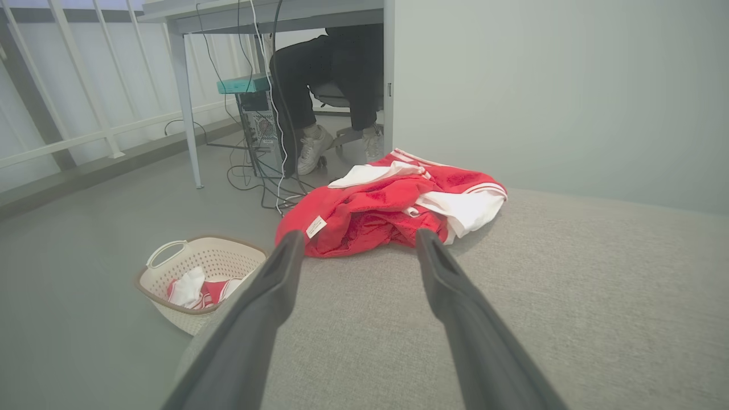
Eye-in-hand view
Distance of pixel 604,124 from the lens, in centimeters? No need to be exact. 61 centimeters
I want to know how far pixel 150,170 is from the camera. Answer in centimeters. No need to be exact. 166 centimeters
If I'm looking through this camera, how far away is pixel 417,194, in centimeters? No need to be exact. 33 centimeters
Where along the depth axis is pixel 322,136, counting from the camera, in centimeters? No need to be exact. 145 centimeters
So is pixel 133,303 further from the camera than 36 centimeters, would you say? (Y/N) Y
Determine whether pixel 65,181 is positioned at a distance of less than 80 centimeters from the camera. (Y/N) N
